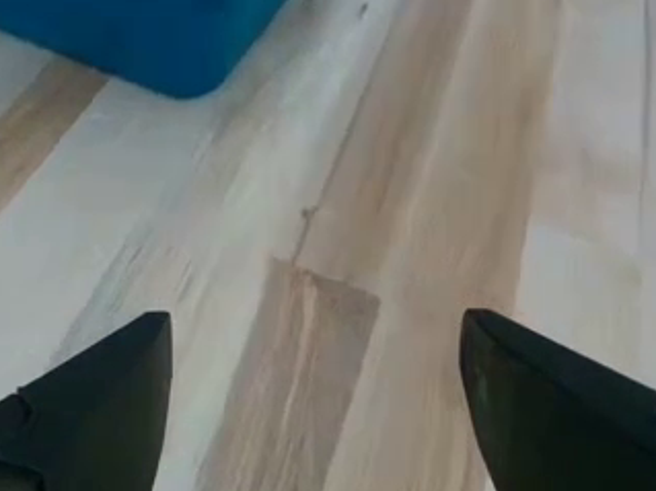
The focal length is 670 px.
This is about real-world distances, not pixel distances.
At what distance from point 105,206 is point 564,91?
0.703 feet

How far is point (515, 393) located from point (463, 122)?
0.709ft

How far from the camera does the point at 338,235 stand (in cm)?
24.1

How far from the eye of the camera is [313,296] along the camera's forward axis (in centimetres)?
22.3

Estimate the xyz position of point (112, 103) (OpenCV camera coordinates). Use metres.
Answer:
(-0.086, -0.057, 0.257)

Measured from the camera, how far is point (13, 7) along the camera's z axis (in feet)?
0.832

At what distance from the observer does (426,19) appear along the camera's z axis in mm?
331

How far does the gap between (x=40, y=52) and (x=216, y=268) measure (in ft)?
0.423

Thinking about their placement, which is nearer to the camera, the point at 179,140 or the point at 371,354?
the point at 371,354

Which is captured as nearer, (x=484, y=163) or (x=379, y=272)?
(x=379, y=272)

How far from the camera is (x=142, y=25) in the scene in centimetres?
23.9

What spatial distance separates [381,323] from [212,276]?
5.8cm

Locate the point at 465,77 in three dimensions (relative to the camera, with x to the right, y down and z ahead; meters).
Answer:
(0.062, -0.077, 0.310)

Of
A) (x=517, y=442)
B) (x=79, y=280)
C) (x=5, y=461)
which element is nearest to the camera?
(x=5, y=461)

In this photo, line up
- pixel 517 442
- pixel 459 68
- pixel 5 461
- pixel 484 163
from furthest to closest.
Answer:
pixel 459 68 > pixel 484 163 > pixel 517 442 > pixel 5 461

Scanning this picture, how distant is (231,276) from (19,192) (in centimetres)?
8.1

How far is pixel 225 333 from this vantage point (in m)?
0.209

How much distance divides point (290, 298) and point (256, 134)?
7.6 cm

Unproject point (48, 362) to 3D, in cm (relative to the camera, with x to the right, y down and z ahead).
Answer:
(-8.3, 3.5, 19.1)

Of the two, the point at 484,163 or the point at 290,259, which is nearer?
the point at 290,259

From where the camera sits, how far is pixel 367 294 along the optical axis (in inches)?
9.00

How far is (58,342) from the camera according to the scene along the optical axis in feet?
0.640

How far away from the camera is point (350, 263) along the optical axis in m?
0.235
